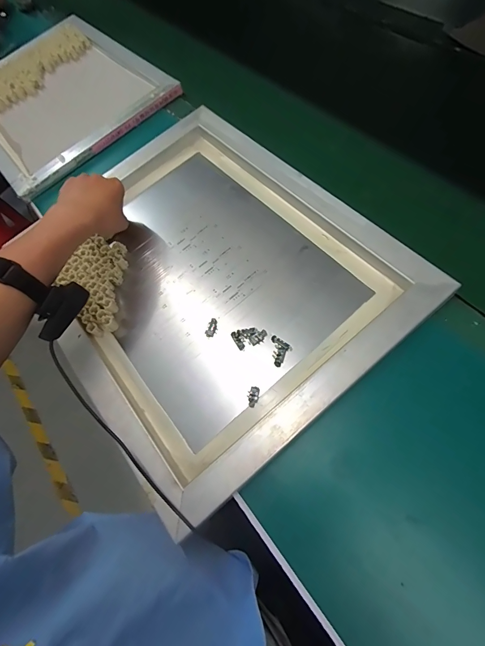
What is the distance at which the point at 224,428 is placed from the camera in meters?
0.402

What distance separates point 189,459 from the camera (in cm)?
39.1

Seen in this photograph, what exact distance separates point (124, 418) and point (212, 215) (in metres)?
0.320

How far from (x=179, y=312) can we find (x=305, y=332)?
0.563 ft

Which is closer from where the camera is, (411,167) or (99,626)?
(99,626)

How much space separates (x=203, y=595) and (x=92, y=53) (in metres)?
1.060

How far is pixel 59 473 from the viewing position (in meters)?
1.138

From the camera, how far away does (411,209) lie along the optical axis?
2.434 feet

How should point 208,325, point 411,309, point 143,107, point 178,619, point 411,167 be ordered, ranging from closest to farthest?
point 178,619
point 411,309
point 208,325
point 143,107
point 411,167

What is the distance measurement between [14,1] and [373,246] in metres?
1.207

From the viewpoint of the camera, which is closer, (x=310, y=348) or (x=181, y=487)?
(x=181, y=487)

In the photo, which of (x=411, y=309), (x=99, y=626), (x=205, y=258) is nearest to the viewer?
(x=99, y=626)

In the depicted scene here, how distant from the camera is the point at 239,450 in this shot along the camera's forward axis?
1.204 ft

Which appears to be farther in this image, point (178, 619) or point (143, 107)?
point (143, 107)

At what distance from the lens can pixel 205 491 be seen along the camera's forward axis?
0.357 meters

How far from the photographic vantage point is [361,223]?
1.507 ft

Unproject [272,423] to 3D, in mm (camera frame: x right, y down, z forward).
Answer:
(32, 108, 370)

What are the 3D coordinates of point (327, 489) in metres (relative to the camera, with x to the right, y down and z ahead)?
(0.114, 0.224, 0.468)

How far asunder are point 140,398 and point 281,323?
20.2 cm

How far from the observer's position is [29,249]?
1.223 feet

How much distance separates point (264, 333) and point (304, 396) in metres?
0.099

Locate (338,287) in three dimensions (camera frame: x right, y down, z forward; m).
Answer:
(0.125, -0.047, 0.451)

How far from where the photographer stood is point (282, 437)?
0.364m
